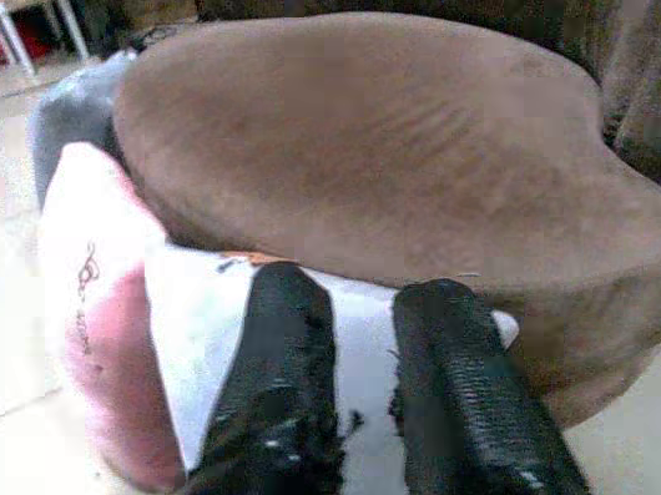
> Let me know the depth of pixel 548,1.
62.7 cm
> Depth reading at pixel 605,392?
54.1 cm
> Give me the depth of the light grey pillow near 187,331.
35.5 cm
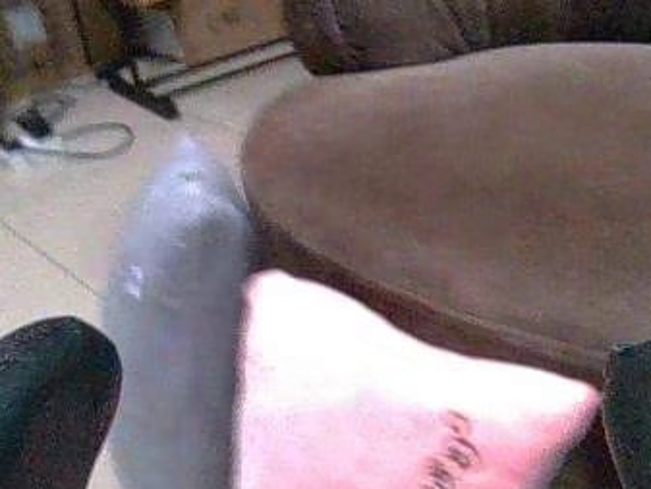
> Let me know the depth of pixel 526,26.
95.7 cm
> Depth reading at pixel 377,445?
50.6 cm
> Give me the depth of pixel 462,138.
66.2 cm
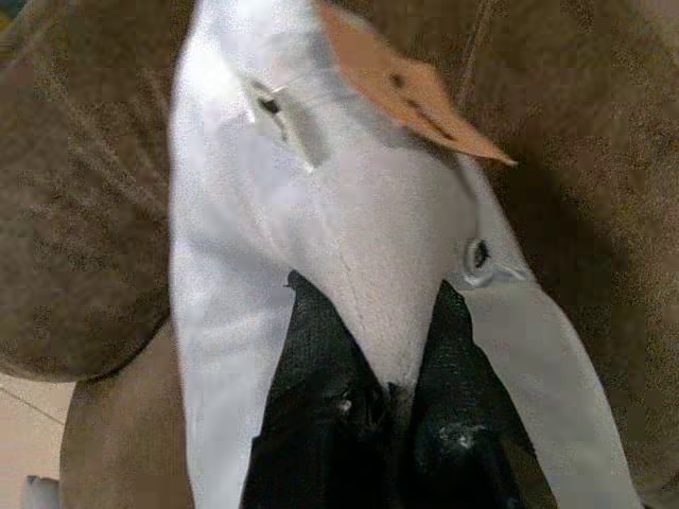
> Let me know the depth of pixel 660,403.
25.1 cm
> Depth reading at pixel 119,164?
48.3 cm
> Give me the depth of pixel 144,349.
62.2 cm
